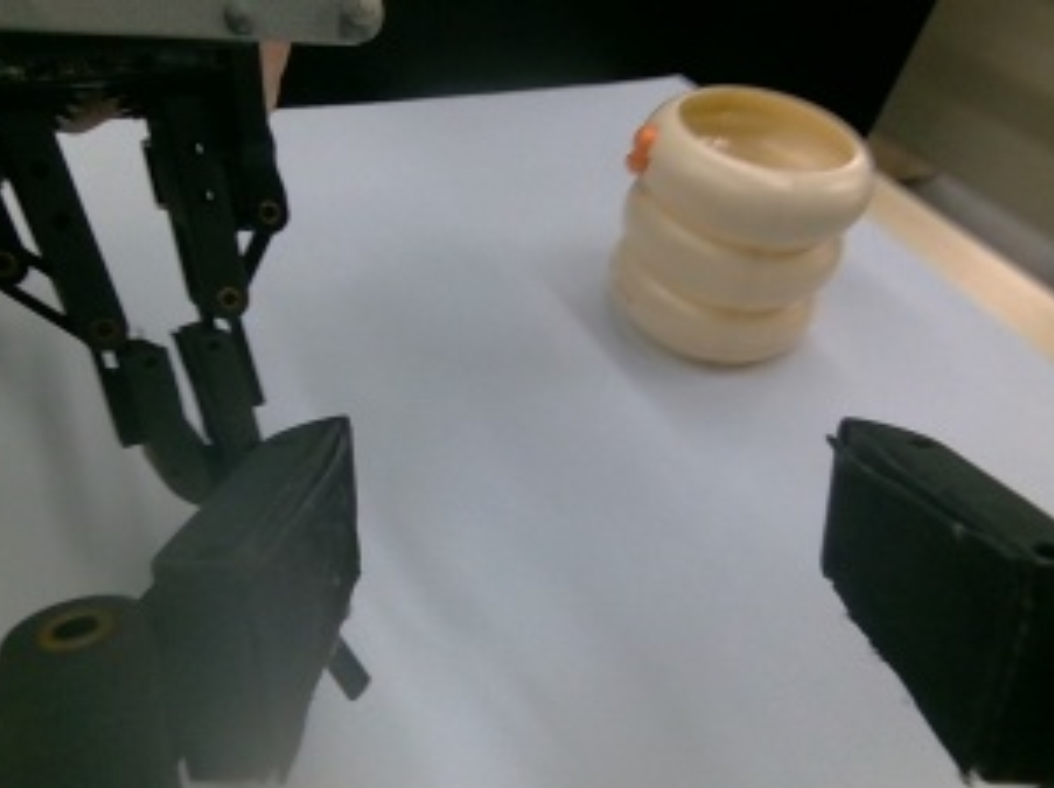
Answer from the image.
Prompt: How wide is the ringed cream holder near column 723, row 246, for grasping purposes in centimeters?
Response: 10 centimetres.

